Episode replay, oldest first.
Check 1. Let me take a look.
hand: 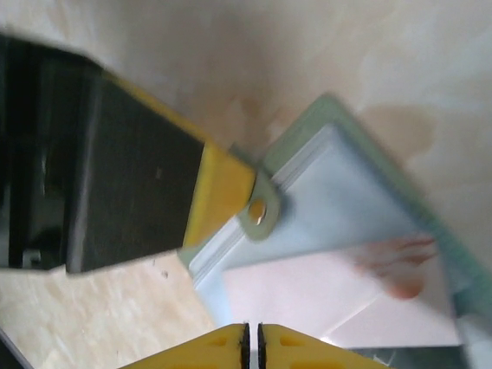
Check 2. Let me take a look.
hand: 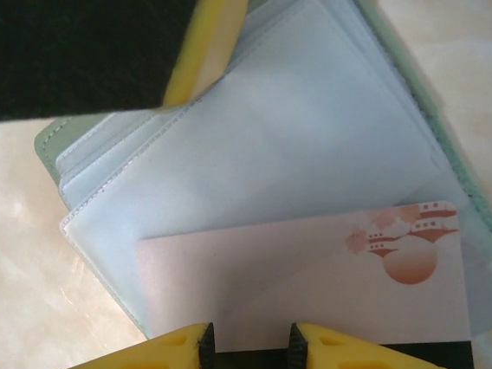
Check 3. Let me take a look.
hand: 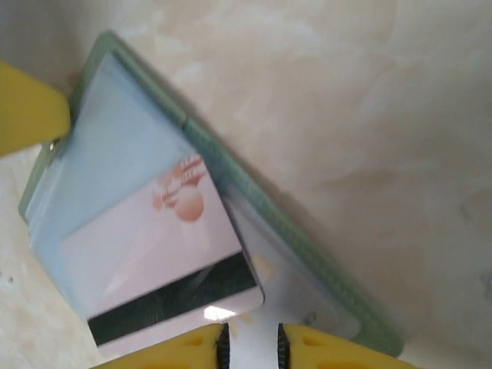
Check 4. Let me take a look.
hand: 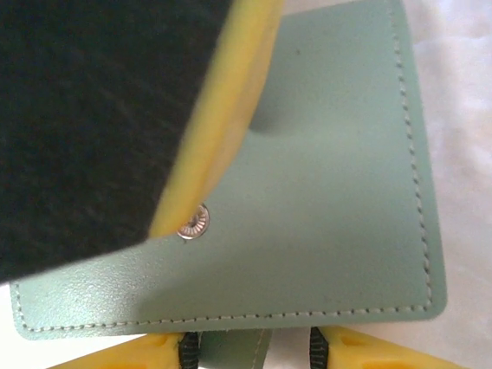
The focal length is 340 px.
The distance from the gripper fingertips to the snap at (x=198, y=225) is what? roughly 39 mm
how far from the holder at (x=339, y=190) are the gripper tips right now roughly 49 mm
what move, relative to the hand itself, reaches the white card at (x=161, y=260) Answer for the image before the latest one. left: 34 mm, up: 1 mm, forward: 38 mm
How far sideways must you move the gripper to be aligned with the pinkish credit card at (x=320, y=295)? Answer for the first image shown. right: 27 mm
